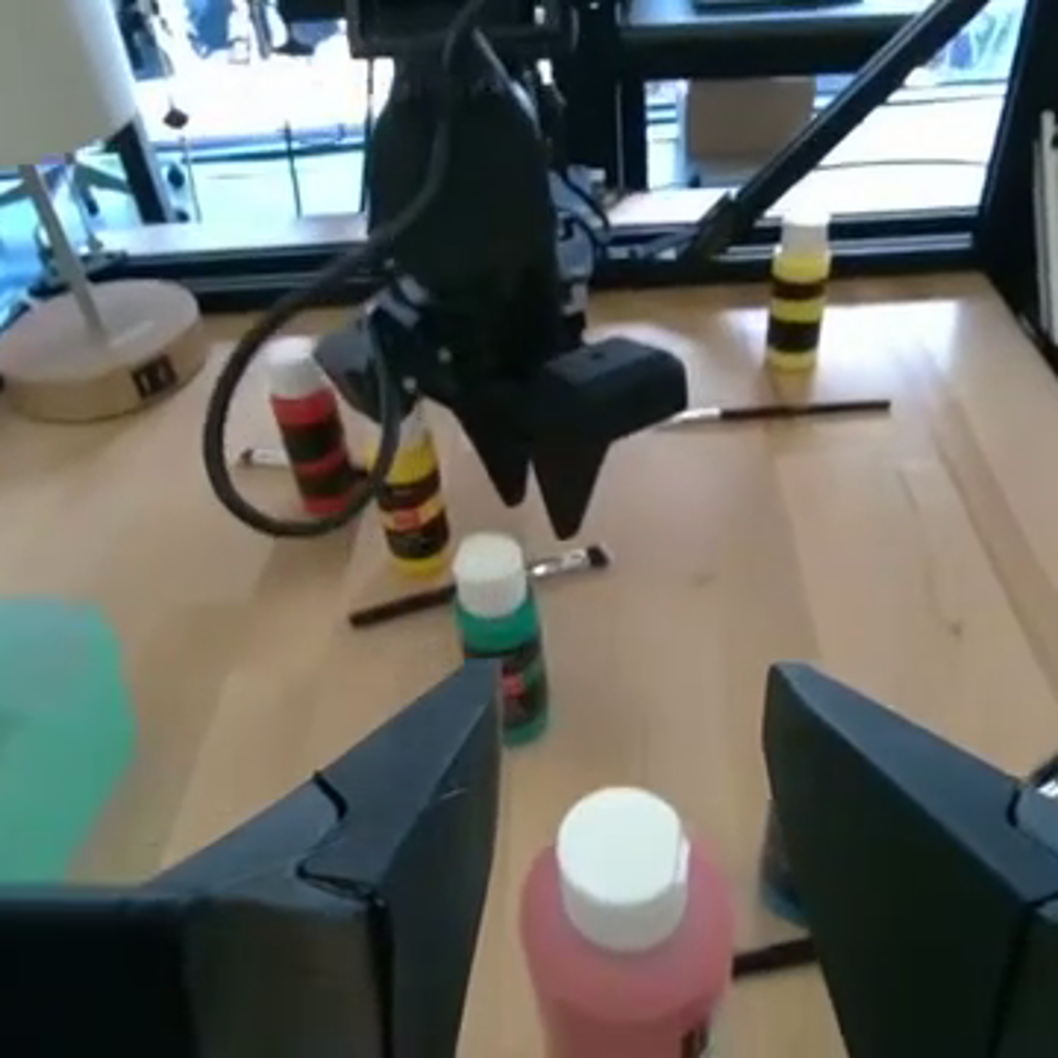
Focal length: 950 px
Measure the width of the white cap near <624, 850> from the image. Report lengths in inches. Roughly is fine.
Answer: 1 inch.
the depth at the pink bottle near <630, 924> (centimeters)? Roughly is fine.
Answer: 19 centimeters.
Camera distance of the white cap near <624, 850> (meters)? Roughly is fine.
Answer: 0.20 meters.
